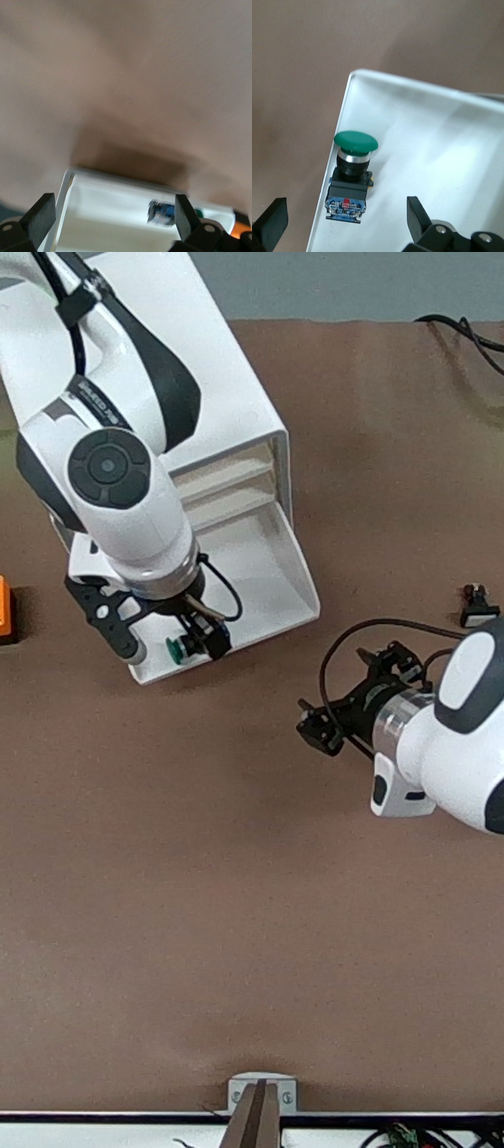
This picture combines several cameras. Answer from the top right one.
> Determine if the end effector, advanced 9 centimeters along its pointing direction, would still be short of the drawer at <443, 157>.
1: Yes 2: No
2
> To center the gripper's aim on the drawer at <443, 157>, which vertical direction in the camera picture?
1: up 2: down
1
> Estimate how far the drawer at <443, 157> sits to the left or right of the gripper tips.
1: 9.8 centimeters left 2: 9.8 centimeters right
2
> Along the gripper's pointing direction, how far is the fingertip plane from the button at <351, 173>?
1.8 centimeters.
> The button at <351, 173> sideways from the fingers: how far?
0.3 centimeters right.
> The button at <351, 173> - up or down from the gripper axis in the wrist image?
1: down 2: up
2
